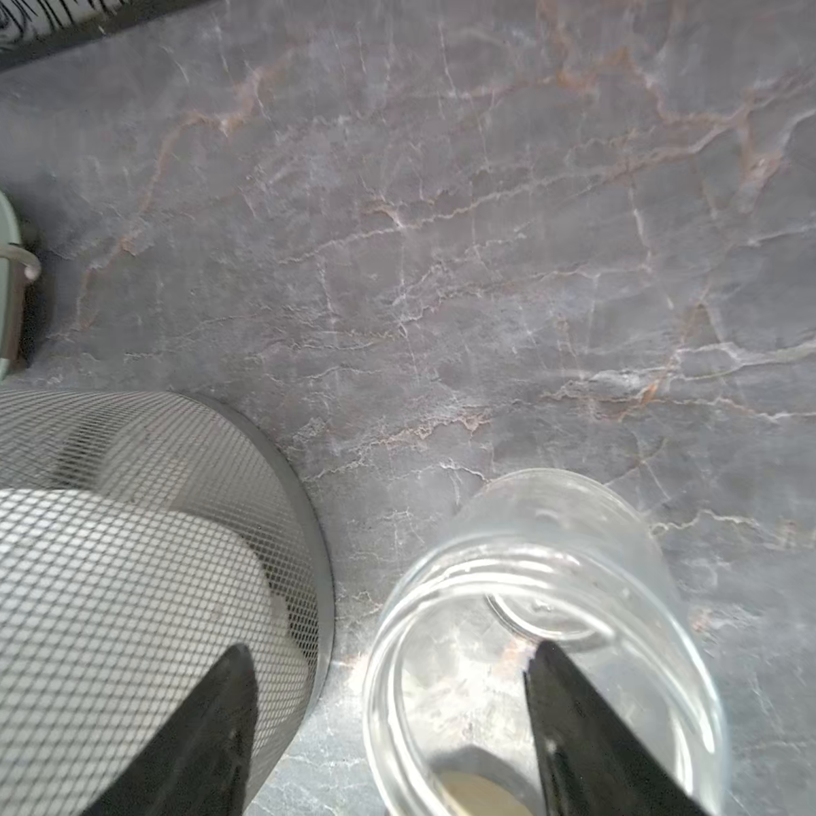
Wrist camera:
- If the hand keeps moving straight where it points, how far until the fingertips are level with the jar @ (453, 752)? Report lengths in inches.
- 2.5 inches.
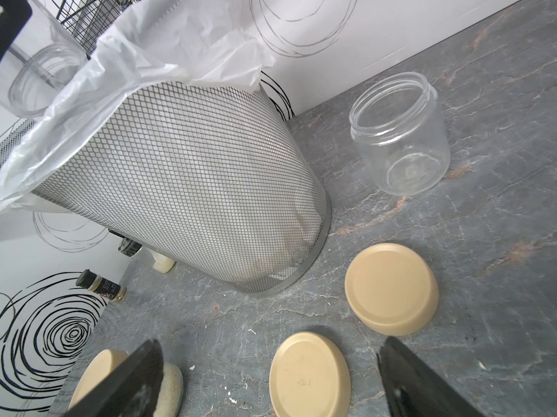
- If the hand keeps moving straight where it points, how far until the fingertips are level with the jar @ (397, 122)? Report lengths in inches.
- 6.7 inches.
